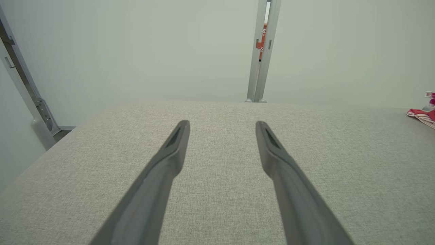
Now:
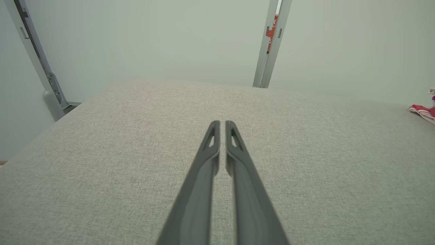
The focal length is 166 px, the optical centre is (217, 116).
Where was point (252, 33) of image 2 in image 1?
[242, 46]
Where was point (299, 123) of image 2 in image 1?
[296, 142]
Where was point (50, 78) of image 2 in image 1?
[40, 103]
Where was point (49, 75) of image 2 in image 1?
[39, 101]
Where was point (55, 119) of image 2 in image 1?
[45, 147]
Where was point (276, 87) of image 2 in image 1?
[271, 98]
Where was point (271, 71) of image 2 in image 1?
[263, 82]
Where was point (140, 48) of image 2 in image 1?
[130, 68]
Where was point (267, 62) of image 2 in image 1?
[259, 73]
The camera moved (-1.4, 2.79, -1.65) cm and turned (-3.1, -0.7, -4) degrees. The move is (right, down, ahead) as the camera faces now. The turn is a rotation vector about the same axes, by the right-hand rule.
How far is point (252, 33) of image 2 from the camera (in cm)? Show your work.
Same point in image 1: (242, 46)
Lens distortion: small
With the camera's turn undone = (242, 46) rotated by (3.1, 0.7, 4) degrees = (250, 37)
Disparity in y = 37 - 33 = 4 px, too small to triangulate
Depth by eye ≈ 67.5 cm
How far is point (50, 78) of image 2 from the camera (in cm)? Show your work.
Same point in image 1: (40, 103)
Lens distortion: too large to triangulate
Depth by eye ≈ 77.7 cm
